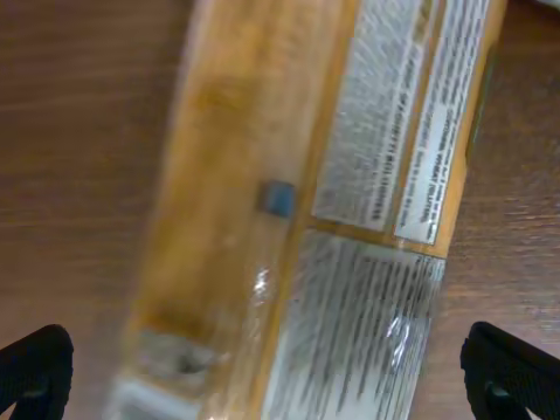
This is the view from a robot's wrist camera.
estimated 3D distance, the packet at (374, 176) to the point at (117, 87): 4.0 in
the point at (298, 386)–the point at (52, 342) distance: 2.4 in
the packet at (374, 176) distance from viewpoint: 3.8 in
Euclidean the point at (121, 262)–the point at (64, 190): 1.4 in
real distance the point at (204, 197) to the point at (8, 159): 3.7 in
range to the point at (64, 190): 5.6 in
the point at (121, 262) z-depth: 5.4 in
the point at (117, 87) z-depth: 5.5 in
